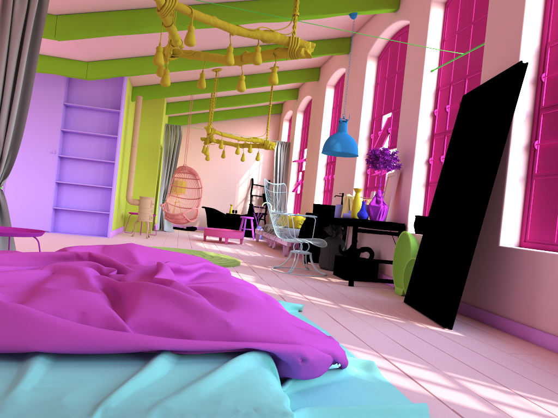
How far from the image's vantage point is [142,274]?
2352 millimetres

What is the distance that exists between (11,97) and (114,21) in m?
2.19

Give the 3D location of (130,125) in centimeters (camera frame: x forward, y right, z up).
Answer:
(1039, -319, 191)

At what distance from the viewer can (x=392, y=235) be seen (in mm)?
6088

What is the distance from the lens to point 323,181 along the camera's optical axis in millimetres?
10269

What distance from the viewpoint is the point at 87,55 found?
25.0 ft

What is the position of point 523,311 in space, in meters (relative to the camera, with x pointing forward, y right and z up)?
(3.85, 1.95, -0.77)

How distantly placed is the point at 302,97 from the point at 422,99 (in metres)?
6.67

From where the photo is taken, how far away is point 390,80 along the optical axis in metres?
7.44

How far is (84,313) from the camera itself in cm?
171

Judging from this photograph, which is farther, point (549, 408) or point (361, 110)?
point (361, 110)

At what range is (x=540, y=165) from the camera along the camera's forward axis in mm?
4127

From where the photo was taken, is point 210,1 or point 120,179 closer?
point 210,1

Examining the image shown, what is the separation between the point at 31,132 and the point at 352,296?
663cm

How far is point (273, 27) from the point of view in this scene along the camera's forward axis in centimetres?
766

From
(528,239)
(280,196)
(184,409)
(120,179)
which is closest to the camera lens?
(184,409)

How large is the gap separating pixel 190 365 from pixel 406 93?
5479 millimetres

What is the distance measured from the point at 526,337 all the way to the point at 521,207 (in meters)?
1.15

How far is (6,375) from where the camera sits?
145cm

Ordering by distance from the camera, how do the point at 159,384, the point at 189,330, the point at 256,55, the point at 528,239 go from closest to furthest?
the point at 159,384 → the point at 189,330 → the point at 528,239 → the point at 256,55

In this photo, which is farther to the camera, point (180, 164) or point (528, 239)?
point (180, 164)

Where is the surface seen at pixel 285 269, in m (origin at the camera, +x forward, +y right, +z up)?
(6.86, 0.10, -0.78)

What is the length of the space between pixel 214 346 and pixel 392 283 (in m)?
4.45
